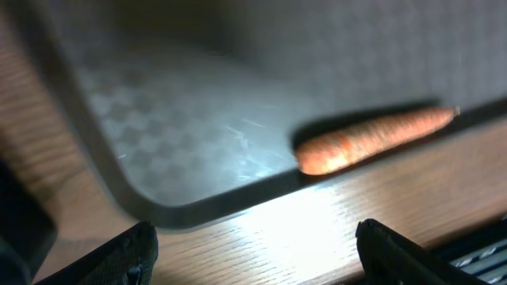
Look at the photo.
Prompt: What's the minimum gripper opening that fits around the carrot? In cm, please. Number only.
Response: 2.4

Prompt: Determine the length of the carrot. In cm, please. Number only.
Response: 13.1

